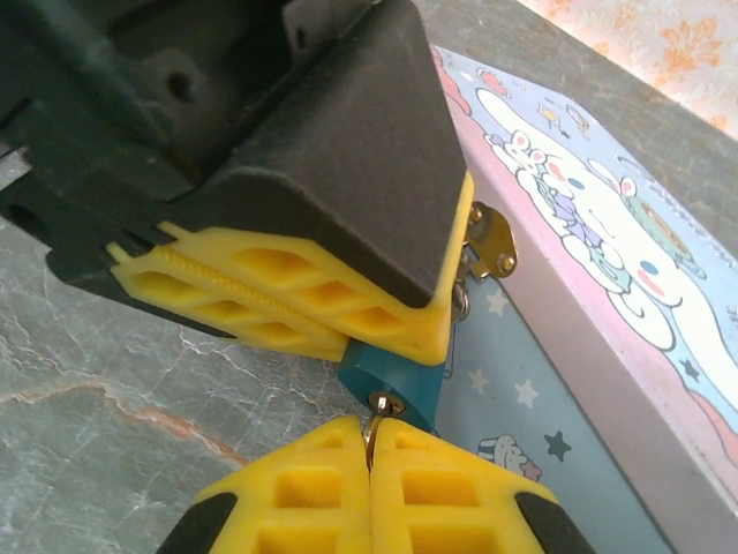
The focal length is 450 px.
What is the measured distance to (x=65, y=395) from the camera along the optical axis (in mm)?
157

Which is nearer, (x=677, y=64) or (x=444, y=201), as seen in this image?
(x=444, y=201)

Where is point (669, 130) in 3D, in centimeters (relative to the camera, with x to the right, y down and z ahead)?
(26.7, -12.8, 40.3)

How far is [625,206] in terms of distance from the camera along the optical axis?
0.156 metres

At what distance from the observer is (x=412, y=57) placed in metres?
0.076

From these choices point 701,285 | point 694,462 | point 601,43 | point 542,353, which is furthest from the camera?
point 601,43

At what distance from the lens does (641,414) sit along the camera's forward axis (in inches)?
3.70

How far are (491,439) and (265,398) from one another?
0.292 feet

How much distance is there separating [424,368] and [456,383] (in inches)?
1.69

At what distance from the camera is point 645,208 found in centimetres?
16.3

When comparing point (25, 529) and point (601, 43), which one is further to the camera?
point (601, 43)

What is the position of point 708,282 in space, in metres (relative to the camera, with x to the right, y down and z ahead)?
(0.109, 0.003, 0.145)

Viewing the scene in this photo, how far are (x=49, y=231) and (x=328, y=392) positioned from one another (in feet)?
0.433

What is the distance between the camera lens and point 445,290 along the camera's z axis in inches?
2.87

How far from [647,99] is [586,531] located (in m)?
0.454

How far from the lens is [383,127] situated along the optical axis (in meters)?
0.064

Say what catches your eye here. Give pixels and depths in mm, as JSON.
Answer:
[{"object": "tin", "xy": [599, 289], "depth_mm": 112}, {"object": "teal padlock", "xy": [397, 384], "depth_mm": 91}, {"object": "small metal key", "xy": [377, 413], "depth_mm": 93}]

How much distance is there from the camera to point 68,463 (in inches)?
5.72
